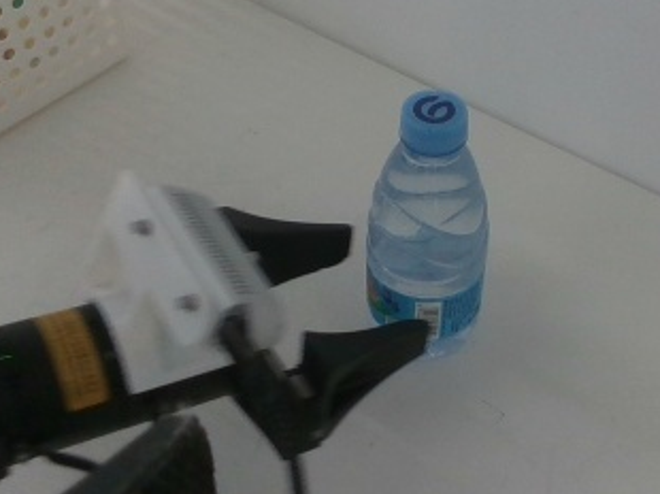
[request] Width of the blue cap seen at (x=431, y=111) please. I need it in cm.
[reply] 3.0 centimetres
